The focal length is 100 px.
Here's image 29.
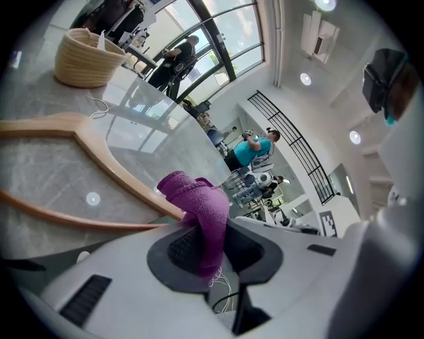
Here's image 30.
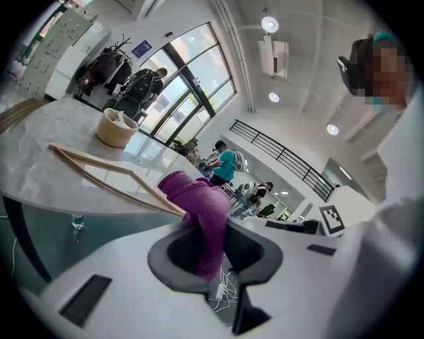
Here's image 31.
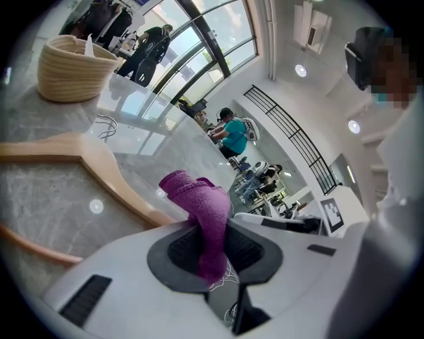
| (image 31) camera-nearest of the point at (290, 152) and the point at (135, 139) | the point at (135, 139) |
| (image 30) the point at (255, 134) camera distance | 4.82 meters |
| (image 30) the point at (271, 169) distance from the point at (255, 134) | 2.04 meters |
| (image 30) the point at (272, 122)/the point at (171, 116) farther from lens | the point at (272, 122) |
